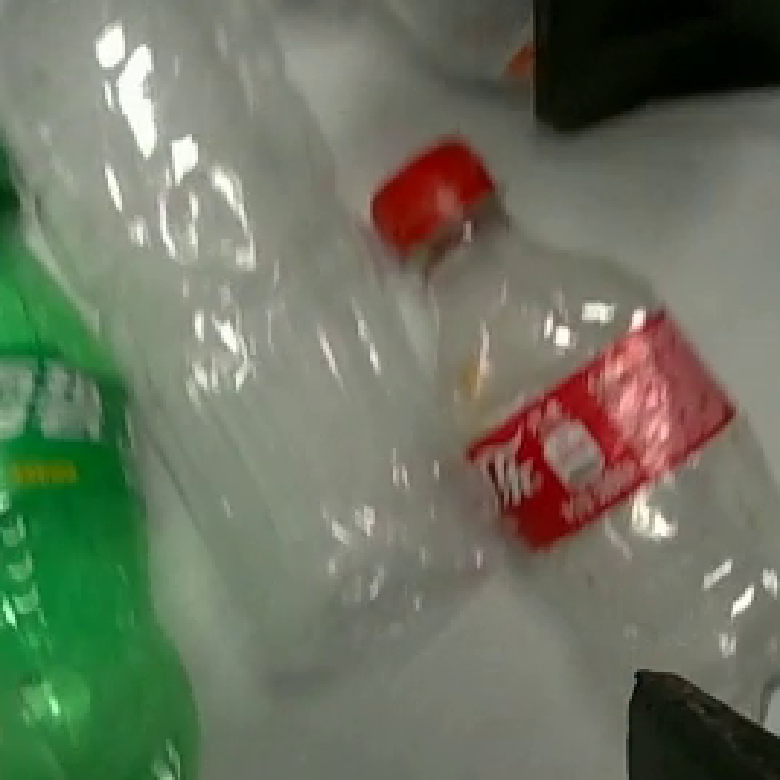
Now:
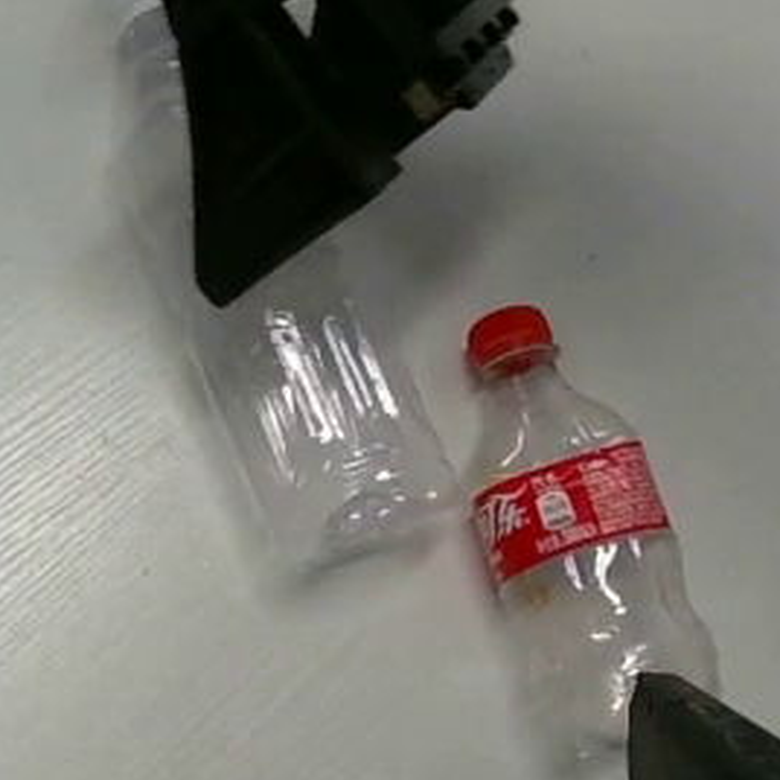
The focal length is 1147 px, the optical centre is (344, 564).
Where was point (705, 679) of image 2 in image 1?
out of view
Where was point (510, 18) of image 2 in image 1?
out of view
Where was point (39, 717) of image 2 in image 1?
out of view
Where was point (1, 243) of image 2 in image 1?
out of view
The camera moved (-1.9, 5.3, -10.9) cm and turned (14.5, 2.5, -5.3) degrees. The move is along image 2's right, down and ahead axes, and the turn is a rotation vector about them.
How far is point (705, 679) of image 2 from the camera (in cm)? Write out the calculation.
In image 1: out of view, so can't triangulate
Depth by eye: about 37.0 cm
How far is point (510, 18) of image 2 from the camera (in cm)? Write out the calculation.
In image 1: out of view, so can't triangulate
Depth by eye: about 34.3 cm
